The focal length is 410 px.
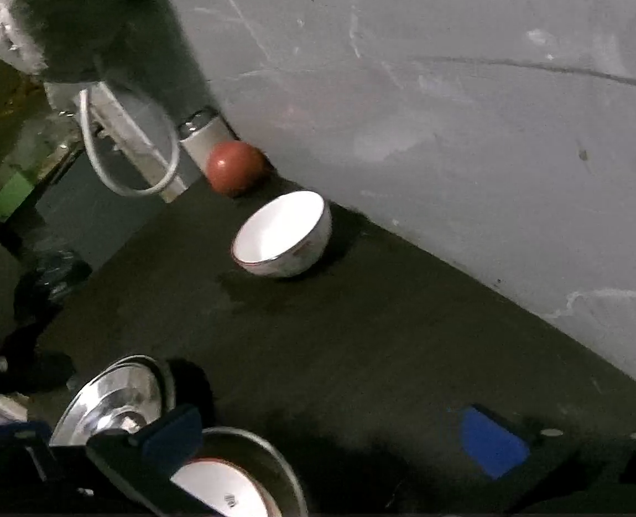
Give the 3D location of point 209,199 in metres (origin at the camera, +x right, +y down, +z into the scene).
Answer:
(-0.152, -0.085, 0.560)

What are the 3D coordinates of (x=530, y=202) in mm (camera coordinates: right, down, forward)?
(91, -27, 160)

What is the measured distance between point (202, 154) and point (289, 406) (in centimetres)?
40.6

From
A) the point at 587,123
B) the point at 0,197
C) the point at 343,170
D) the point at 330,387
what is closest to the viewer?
the point at 587,123

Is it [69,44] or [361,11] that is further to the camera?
[69,44]

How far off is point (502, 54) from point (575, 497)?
0.13m

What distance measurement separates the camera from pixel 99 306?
0.52 meters

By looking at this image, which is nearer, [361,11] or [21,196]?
[361,11]

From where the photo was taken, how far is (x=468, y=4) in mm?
111

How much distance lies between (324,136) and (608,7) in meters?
0.25

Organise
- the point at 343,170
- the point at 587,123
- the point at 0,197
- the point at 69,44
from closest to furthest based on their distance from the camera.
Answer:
the point at 587,123
the point at 343,170
the point at 69,44
the point at 0,197

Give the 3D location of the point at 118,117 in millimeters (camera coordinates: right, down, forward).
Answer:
(-428, -315, 773)

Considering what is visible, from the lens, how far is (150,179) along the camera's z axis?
2.876 ft

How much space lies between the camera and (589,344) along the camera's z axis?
17.8cm

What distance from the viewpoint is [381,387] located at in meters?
0.22

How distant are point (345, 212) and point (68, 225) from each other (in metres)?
1.08

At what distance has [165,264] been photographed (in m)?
0.49

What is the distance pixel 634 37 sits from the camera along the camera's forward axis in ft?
0.23

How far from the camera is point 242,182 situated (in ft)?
1.62

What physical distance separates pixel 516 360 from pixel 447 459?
64 mm

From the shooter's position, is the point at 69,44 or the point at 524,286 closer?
the point at 524,286

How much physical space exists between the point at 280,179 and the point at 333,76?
0.27 m

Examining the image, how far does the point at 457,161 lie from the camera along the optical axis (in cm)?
18.9
